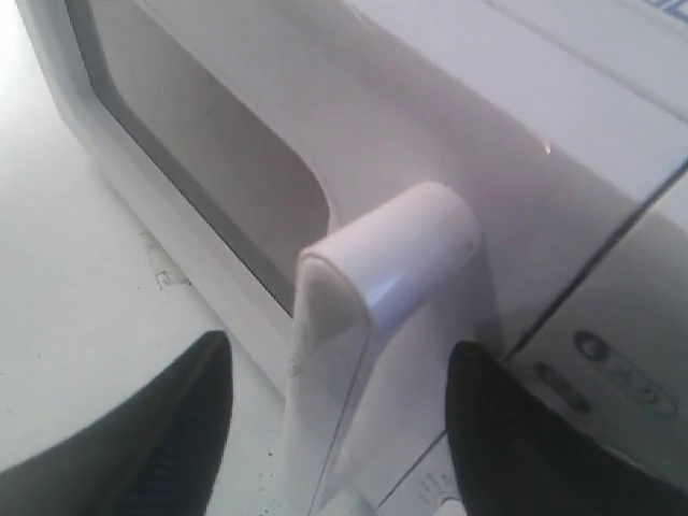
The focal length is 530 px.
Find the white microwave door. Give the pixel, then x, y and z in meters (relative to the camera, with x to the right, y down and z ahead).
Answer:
(376, 123), at (0.008, -0.025, 0.119)

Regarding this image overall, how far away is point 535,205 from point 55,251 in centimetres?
34.9

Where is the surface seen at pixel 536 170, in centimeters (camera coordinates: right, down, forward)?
(3.3, -1.1, 9.1)

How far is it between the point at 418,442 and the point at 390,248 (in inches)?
3.87

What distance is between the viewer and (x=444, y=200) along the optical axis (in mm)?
106

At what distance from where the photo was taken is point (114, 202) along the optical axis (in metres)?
0.39

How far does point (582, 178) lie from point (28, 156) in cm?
42.6

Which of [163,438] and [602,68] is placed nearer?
[163,438]

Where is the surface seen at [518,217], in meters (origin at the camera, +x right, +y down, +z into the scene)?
(0.033, -0.003, 0.099)

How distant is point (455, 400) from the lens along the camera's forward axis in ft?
0.33

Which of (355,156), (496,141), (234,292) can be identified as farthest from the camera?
(234,292)

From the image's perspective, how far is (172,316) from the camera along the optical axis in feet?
1.12

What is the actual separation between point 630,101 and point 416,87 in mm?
38

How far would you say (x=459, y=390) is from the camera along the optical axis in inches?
3.82

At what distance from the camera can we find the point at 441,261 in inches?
4.02

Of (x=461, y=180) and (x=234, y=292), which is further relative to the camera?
(x=234, y=292)

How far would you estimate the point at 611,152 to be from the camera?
0.282 feet

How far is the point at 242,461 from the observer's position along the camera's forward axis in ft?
0.97
